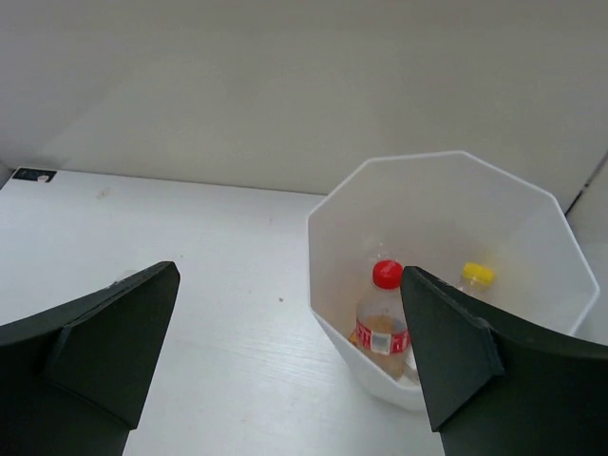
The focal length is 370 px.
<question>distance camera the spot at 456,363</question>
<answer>about 0.096 meters</answer>
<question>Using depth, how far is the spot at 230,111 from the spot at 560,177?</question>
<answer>about 0.512 meters</answer>
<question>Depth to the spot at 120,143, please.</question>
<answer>about 0.712 meters</answer>
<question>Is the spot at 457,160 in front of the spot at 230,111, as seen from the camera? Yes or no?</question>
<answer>yes</answer>
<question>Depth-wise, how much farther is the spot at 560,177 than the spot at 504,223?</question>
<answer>about 0.185 meters</answer>
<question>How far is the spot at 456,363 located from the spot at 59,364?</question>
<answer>about 0.094 meters</answer>
